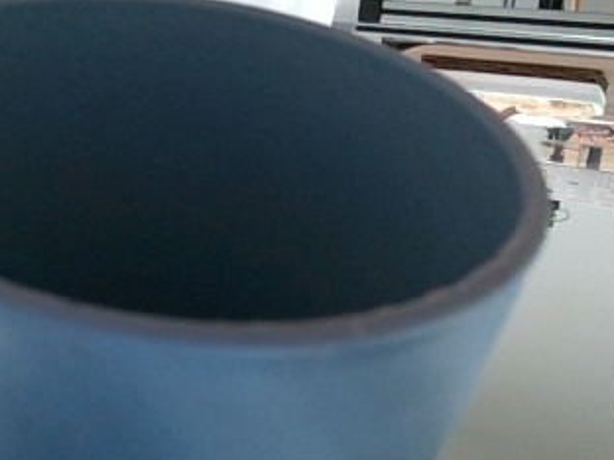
Give the depth of the surface at x=286, y=209 relative to the camera. Round it.
approximately 12cm
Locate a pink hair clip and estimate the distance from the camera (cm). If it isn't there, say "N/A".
N/A
Find the distance between the cup located at x=146, y=364 and the camera. Round it. If it isn't there, say "N/A".
approximately 6cm
